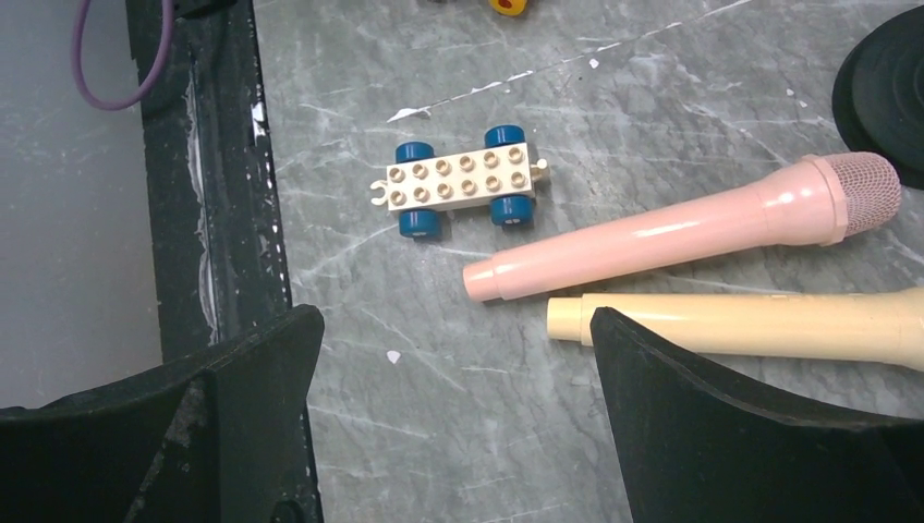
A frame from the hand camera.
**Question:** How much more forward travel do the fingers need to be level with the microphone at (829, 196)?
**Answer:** 94 millimetres.

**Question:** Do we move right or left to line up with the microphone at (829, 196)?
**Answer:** Going by the photo, right.

